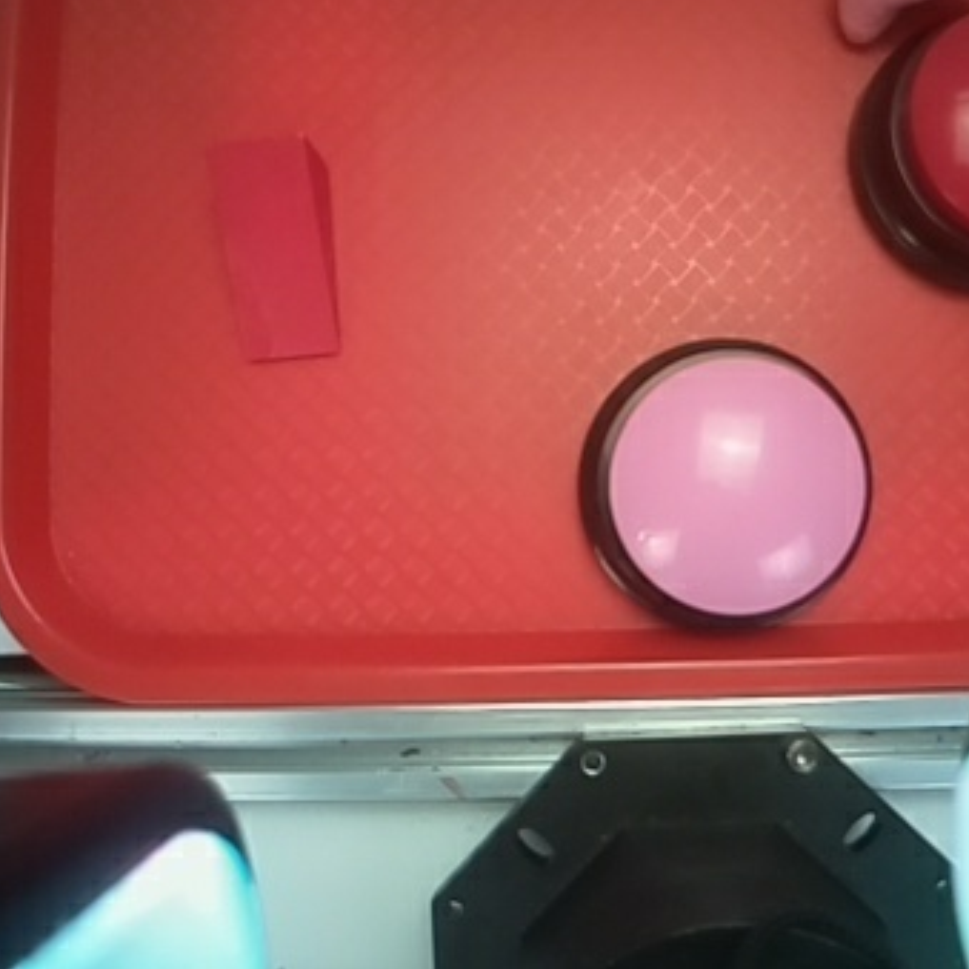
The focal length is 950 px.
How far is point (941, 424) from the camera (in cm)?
28.6
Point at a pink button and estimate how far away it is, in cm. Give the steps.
Location: (733, 484)
Opposite edges: (581, 484), (870, 484)
Span in the image = 870 - 581 = 289 px
True span ≈ 7.9 cm
Distance from the camera = focal length * true span / span in the image = 950 * 7.9 / 289 = 26.0 cm
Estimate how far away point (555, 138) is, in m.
0.29
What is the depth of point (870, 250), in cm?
28.7
